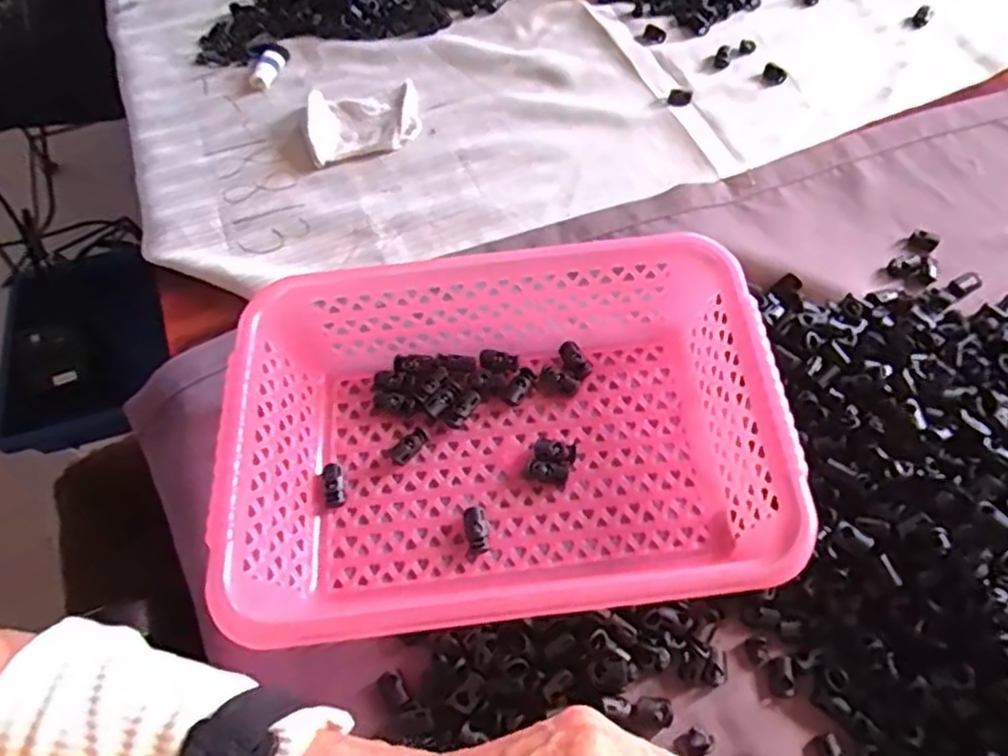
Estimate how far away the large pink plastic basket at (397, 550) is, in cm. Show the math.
Endpoints: (206, 519), (802, 445)
Real span: about 36.2 cm
Span in pixels = sqrt((802 - 206)^2 + (519 - 445)^2) = 601 px
Focal length: about 690 px
Distance = focal length * real span / span in pixels = 690 * 36.2 / 601 = 41.6 cm
